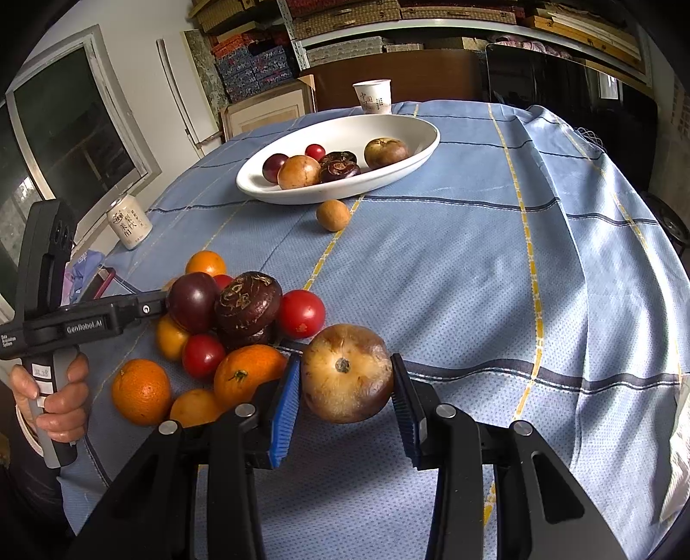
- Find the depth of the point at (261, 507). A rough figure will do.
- about 0.09 m
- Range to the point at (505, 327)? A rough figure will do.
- about 0.13 m
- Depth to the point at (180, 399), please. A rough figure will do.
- about 0.12 m
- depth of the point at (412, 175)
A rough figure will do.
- about 0.26 m
